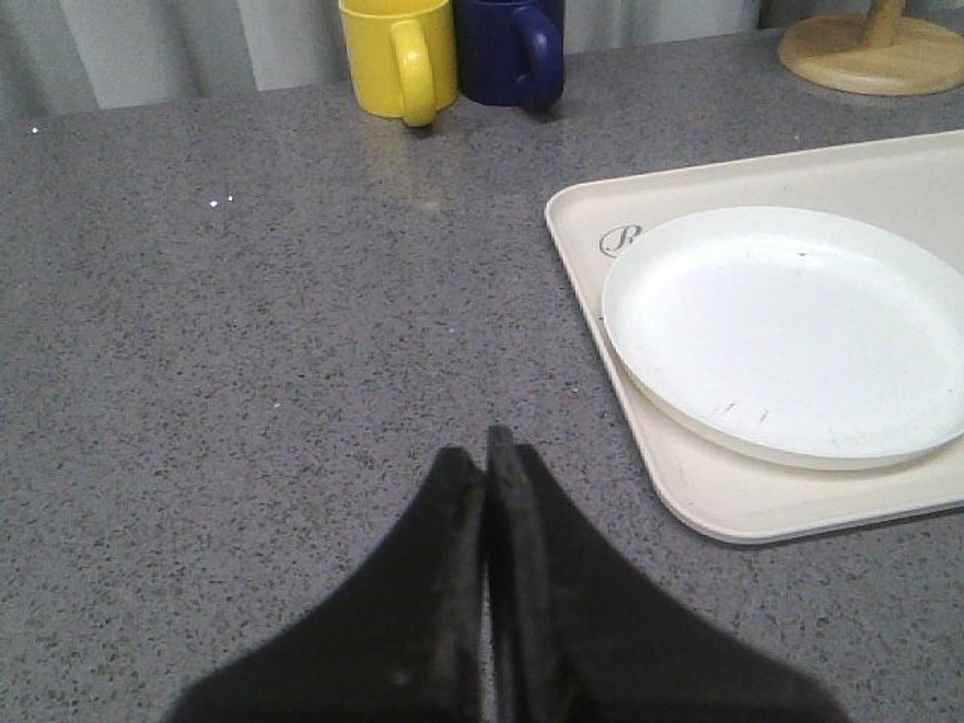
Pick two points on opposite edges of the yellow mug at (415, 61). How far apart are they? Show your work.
Actual size ≈ 8.2 cm
Opposite edges: (350, 65), (455, 59)
Apparent size = √((455 - 350)² + (65 - 59)²) = 105 px
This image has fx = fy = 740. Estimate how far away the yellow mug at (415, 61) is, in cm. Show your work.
Distance from the camera = focal length · actual size / apparent size = 740 · 8.2 / 105 = 57.8 cm
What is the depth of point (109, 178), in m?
0.547
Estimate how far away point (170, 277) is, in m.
0.452
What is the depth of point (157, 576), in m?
0.302
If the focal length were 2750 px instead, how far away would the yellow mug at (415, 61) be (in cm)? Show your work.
Distance from the camera = focal length · actual size / apparent size = 2750 · 8.2 / 105 = 214.8 cm
